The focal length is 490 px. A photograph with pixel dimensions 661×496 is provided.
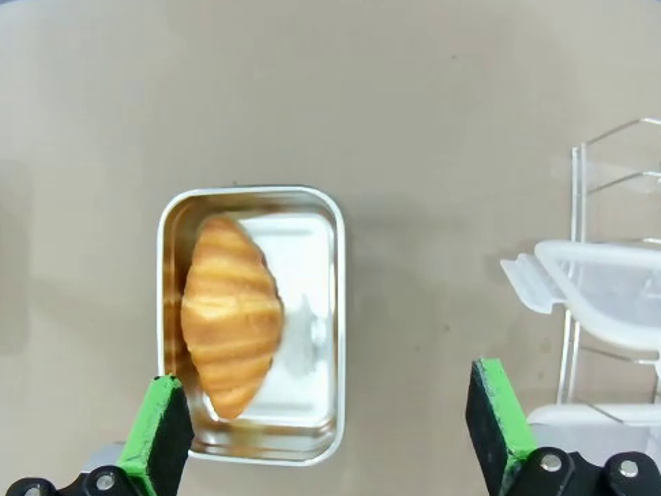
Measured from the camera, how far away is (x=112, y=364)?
380 millimetres

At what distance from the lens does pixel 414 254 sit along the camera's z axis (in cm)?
36.0

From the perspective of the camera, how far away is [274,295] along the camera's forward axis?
1.149ft

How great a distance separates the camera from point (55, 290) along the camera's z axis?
1.275 feet

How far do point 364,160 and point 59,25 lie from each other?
0.331 m

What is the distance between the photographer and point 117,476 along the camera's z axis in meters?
0.088

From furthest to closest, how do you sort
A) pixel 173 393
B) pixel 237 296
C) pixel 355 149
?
pixel 355 149 > pixel 237 296 > pixel 173 393

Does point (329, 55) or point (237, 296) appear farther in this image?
point (329, 55)

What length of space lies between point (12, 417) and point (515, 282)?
1.479 feet

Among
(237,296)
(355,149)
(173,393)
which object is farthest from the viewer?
(355,149)

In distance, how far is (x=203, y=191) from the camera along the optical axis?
1.054 ft

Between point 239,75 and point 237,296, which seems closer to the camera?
point 237,296

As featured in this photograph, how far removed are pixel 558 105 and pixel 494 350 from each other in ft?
0.648

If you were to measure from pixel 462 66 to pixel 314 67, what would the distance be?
11.6 cm

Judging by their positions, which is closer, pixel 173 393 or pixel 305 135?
pixel 173 393

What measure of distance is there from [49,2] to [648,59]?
0.569m

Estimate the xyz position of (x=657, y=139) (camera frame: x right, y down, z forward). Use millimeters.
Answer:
(272, -92, 343)

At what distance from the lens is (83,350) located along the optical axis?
1.256 feet

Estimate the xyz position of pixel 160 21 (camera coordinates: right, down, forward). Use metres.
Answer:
(-0.149, -0.202, 0.390)

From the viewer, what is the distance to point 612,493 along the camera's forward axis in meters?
0.077

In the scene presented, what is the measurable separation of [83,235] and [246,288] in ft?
0.545

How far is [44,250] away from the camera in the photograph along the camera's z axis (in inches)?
15.42

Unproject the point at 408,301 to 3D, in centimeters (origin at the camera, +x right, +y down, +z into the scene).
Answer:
(5.7, 3.9, 35.9)
